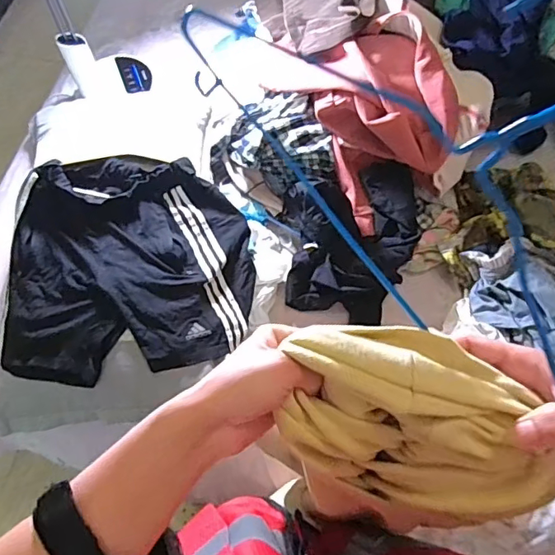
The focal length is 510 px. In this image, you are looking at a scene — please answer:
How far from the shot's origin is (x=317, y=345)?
0.335 metres

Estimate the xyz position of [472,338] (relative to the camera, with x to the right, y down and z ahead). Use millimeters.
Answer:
(129, 39, 355)

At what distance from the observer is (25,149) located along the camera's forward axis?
113.9 centimetres

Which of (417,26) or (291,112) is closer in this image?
(417,26)

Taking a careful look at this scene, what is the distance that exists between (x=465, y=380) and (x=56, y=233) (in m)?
0.782

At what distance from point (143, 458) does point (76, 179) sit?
763 millimetres

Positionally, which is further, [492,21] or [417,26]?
[492,21]

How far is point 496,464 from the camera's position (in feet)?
1.107

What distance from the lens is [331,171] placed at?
100.6 centimetres

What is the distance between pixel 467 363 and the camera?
1.117 ft

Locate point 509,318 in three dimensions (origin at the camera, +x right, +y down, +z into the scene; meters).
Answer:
(0.414, 0.071, 0.962)

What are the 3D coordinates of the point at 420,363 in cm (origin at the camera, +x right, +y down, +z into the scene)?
(8.6, 5.1, 32.3)

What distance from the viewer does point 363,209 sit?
101.0cm

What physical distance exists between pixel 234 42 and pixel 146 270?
0.638 m

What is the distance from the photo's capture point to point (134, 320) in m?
0.852

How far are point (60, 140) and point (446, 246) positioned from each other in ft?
2.641

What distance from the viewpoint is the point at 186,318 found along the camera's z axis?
0.884 metres

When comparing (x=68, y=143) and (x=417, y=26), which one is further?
(x=68, y=143)

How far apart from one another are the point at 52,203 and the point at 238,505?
0.633 metres

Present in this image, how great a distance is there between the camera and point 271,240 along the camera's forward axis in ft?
3.415

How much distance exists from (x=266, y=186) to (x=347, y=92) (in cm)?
26.0
